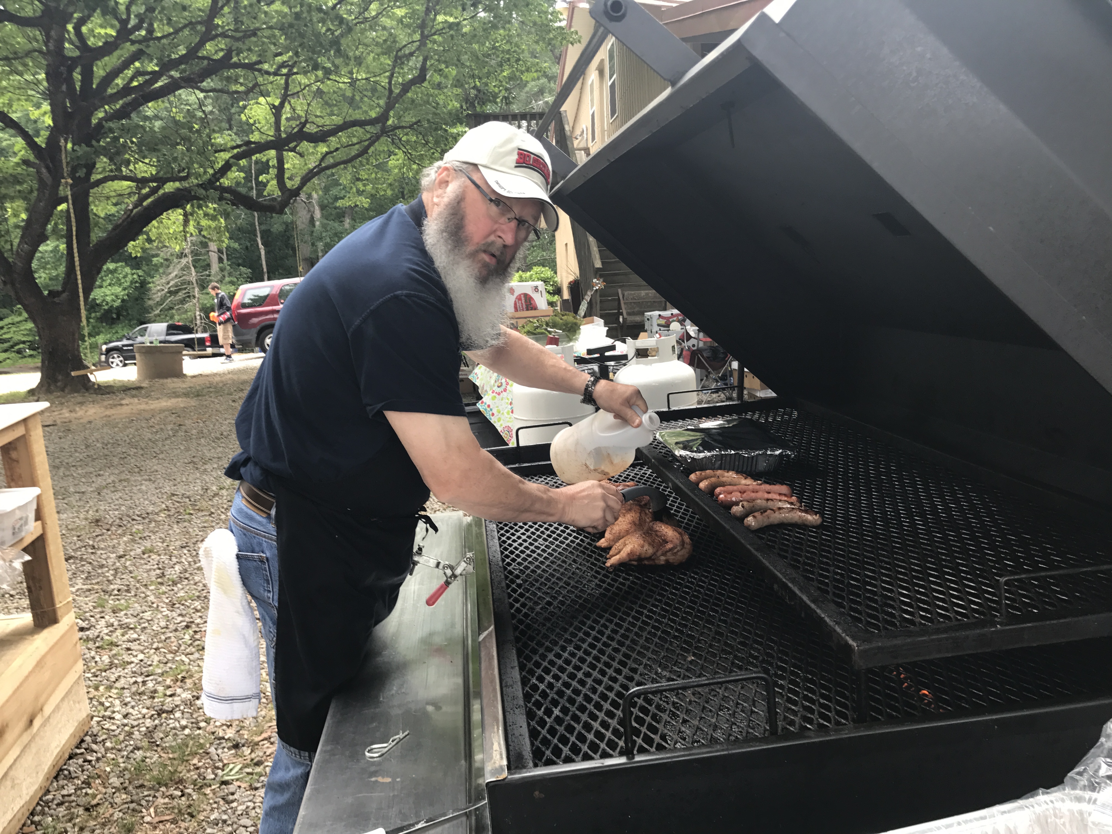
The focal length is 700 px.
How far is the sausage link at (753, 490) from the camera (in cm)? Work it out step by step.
Edge pixels: (714, 491), (792, 491)
Real size ≈ 24.0 cm
Apparent size = 792 - 714 = 78 px
Distance from the camera = focal length * real size / apparent size = 700 * 24.0 / 78 = 215.4 cm
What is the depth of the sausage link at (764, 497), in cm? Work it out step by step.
Edge pixels: (717, 500), (797, 497)
Real size ≈ 23.8 cm
Apparent size = sqrt((797 - 717)^2 + (500 - 497)^2) = 80 px
Distance from the camera = focal length * real size / apparent size = 700 * 23.8 / 80 = 208.2 cm
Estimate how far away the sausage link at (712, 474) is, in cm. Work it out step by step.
Edge pixels: (690, 481), (734, 471)
Real size ≈ 14.9 cm
Apparent size = sqrt((734 - 690)^2 + (481 - 471)^2) = 45 px
Distance from the camera = focal length * real size / apparent size = 700 * 14.9 / 45 = 231.8 cm
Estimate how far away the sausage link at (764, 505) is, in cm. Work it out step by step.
Edge pixels: (731, 514), (797, 501)
Real size ≈ 19.4 cm
Apparent size = sqrt((797 - 731)^2 + (514 - 501)^2) = 67 px
Distance from the camera = focal length * real size / apparent size = 700 * 19.4 / 67 = 202.7 cm
